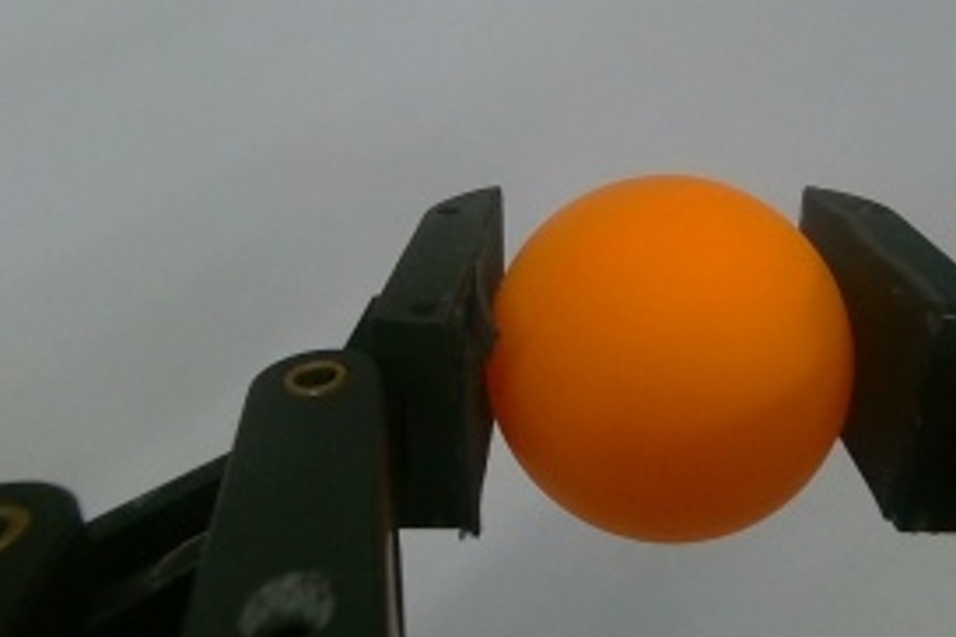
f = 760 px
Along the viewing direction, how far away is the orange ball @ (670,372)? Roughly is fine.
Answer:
8 centimeters.
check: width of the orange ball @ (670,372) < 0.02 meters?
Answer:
No.
